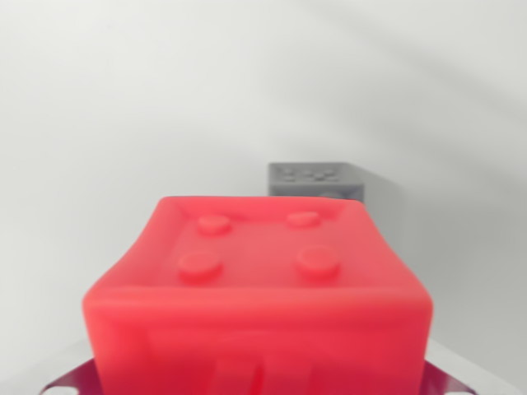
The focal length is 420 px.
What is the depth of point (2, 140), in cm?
27.6
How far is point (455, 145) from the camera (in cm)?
27.7
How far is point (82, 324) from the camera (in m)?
0.314
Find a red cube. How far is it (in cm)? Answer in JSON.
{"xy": [239, 295], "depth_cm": 6.7}
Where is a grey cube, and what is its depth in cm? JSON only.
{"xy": [335, 180], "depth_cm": 24.6}
